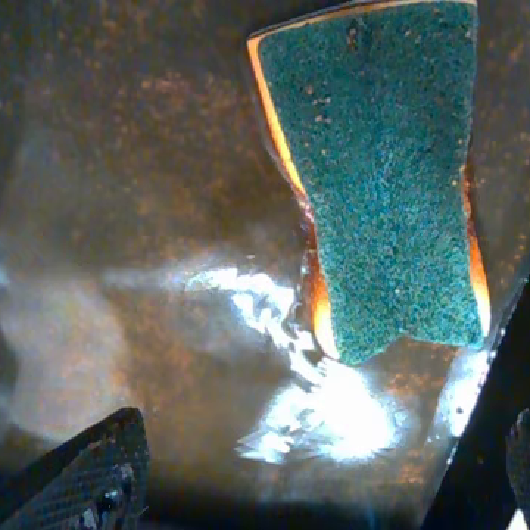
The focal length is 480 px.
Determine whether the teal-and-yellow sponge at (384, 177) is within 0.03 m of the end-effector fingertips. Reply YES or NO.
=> NO
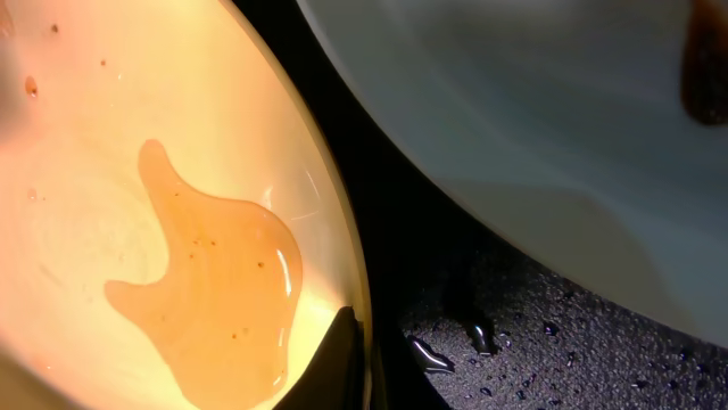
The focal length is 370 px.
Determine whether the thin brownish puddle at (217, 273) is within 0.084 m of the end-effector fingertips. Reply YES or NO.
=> YES
